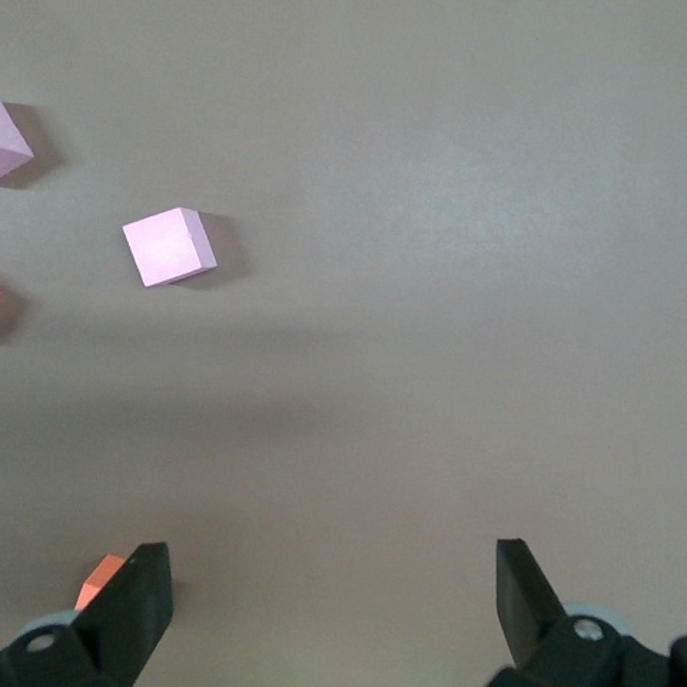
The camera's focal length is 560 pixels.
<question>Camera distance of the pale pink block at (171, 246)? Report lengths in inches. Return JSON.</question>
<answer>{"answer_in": 20.9}</answer>
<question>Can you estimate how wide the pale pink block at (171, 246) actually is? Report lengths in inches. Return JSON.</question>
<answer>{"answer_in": 2.8}</answer>
